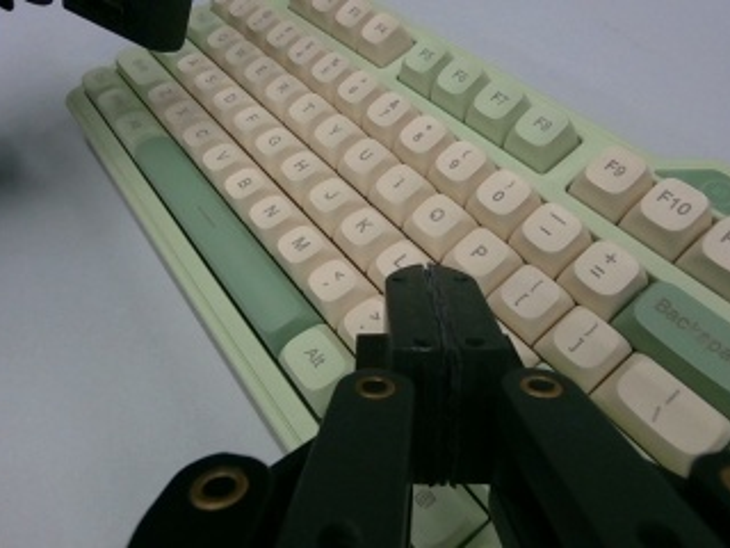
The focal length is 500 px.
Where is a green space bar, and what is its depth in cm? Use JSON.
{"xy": [281, 313], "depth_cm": 14.9}
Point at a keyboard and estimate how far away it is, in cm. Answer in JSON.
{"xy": [327, 154], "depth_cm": 18.3}
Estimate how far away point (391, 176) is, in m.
0.167
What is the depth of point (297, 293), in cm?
15.4
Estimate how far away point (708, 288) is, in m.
0.130
